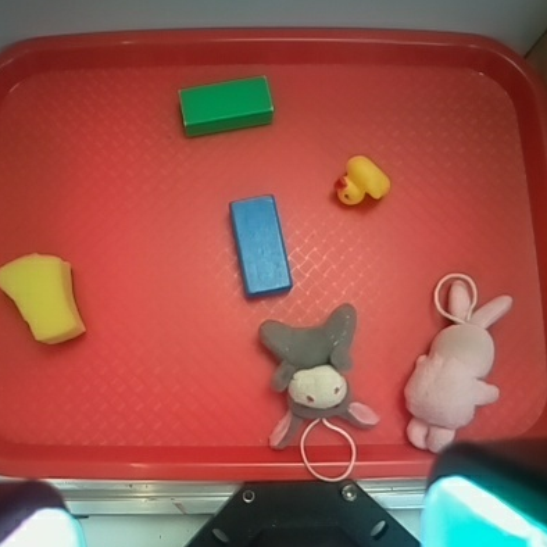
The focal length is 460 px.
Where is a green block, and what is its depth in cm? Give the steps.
Pixel: (226, 104)
Endpoints: (181, 114), (271, 98)
Span in pixels = sqrt((271 - 181)**2 + (114 - 98)**2) = 91 px
True span ~ 6.5 cm
Distance from the camera = focal length * true span / span in pixels = 460 * 6.5 / 91 = 32.9 cm
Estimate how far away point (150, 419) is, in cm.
30.9
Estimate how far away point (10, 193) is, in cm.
32.3
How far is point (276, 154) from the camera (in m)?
0.331
